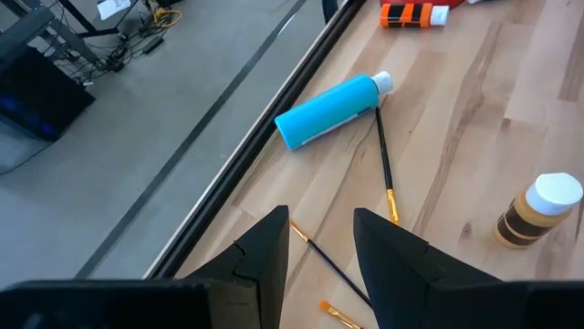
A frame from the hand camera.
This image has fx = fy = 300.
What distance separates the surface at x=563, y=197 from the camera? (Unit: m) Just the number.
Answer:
0.202
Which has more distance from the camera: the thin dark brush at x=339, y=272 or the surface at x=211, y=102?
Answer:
surface at x=211, y=102
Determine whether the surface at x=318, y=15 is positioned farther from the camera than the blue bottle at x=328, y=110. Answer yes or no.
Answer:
yes
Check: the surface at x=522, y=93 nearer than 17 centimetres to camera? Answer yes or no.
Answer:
no
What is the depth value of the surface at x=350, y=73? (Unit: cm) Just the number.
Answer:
46.0
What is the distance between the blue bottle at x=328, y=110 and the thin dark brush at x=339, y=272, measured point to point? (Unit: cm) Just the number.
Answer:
19.7
